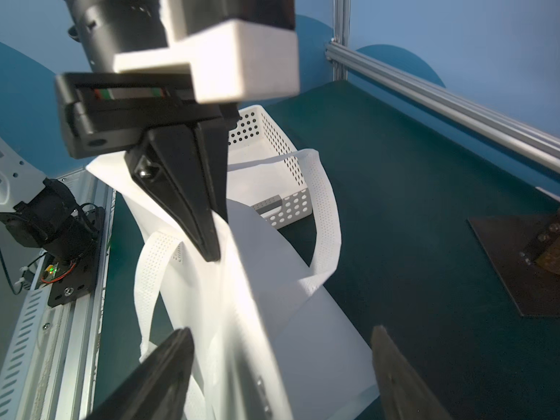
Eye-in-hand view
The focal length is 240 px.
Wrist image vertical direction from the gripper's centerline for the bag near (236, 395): down
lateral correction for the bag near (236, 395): left
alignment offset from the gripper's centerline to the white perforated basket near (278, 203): left: 0.2 inches; down: 2.9 inches
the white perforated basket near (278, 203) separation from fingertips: 11.1 inches
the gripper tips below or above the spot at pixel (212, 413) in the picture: above
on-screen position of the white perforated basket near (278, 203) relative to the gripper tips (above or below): above
